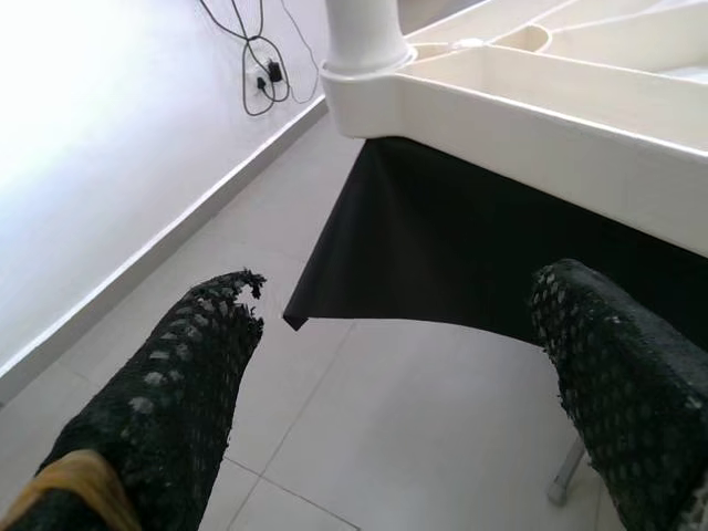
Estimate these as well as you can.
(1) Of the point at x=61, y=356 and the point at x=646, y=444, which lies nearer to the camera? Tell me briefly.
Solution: It looks like the point at x=646, y=444 is nearer.
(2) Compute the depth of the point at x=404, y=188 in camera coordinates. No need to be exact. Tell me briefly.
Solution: 305mm or so.
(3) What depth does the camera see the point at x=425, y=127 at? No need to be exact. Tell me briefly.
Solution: The depth is 254mm.
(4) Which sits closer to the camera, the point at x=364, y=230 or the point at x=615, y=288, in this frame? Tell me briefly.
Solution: The point at x=615, y=288.
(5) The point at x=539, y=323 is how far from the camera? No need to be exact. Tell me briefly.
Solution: It's about 97mm away.
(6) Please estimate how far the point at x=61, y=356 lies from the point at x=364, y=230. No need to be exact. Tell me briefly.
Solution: Straight line: 1121mm.
